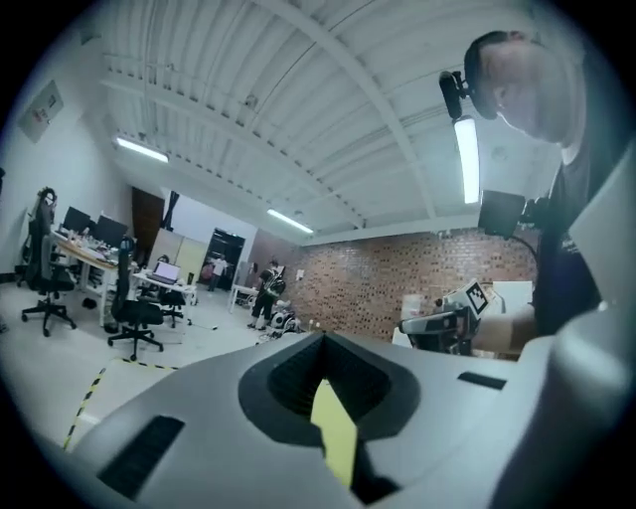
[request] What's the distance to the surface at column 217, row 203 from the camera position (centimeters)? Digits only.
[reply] 318.3
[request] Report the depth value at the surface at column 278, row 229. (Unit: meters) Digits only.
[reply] 4.358
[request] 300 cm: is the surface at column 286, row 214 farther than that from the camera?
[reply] Yes
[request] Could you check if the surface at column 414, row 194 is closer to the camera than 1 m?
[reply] No
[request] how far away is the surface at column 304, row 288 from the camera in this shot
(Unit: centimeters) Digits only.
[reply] 421.5
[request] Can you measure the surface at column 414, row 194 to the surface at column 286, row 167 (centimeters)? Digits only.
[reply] 211.7
